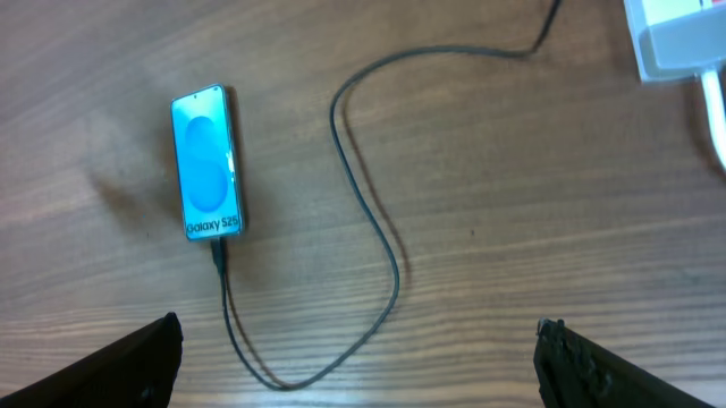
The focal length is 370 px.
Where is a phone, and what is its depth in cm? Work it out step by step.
Pixel: (200, 109)
Edges: (197, 92), (216, 237)
Size in the image = sqrt((216 - 197)^2 + (237 - 92)^2) = 146 px
Real size ≈ 14.5 cm
Distance = focal length * real size / size in the image = 370 * 14.5 / 146 = 36.7 cm
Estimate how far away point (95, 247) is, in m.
0.418
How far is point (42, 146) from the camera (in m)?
0.452
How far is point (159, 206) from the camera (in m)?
0.388
